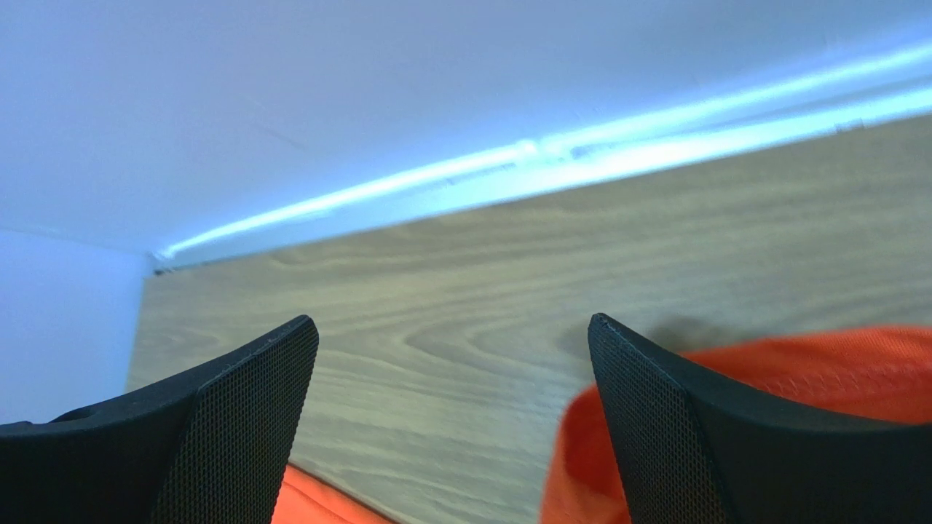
Is the orange cloth seen at column 855, row 372 less than 7 cm away from the gripper tips or not? (yes/no) no
